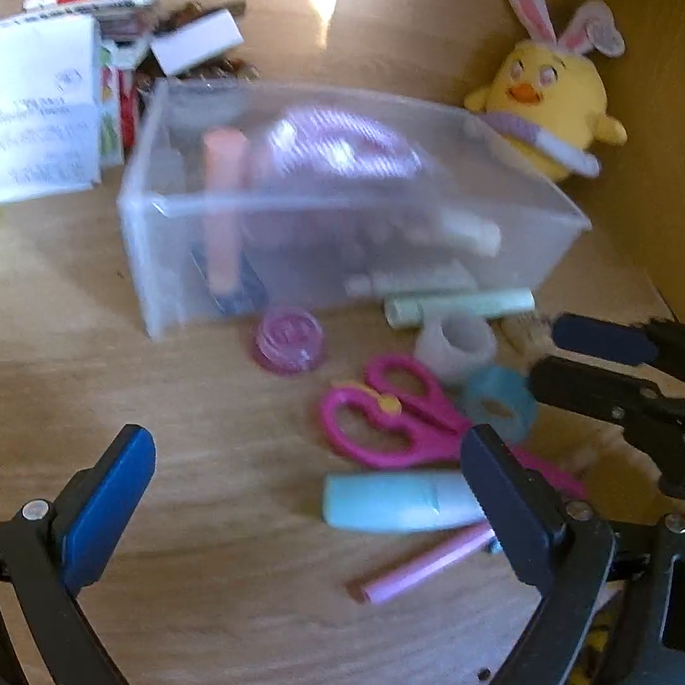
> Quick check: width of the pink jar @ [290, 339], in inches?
To grasp the pink jar @ [290, 339], the gripper must open about 1.3 in.
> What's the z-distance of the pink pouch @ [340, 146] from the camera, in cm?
The pink pouch @ [340, 146] sits 13.1 cm from the camera.
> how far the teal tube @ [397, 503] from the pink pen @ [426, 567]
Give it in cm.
The distance of the teal tube @ [397, 503] from the pink pen @ [426, 567] is about 2.9 cm.
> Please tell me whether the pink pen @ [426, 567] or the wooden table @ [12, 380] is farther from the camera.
Comparing the wooden table @ [12, 380] and the pink pen @ [426, 567], the more distant object is the wooden table.
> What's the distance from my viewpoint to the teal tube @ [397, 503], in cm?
In this image, the depth of the teal tube @ [397, 503] is roughly 13.3 cm.
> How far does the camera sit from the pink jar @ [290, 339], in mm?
The pink jar @ [290, 339] appears at a camera distance of 177 mm.
